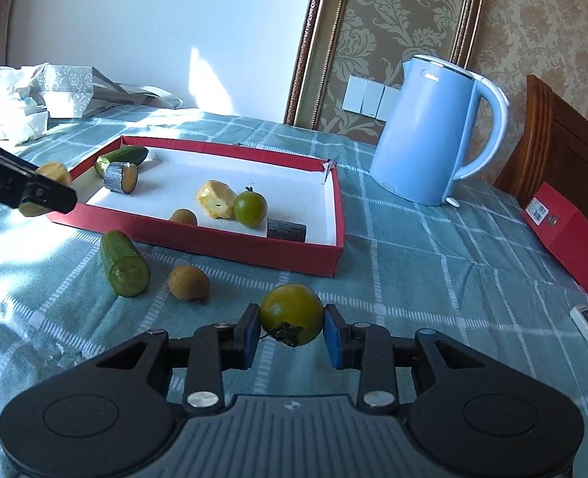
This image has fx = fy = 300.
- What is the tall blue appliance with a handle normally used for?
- It is normally used for boiling water.
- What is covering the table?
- A blue-green checked tablecloth
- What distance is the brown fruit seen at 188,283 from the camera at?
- The range from the camera to the brown fruit seen at 188,283 is 20.8 cm.
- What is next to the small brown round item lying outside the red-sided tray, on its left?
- A dark green cucumber-like piece is next to it on the left.
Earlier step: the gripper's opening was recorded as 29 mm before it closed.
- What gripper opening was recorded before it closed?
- 29 mm
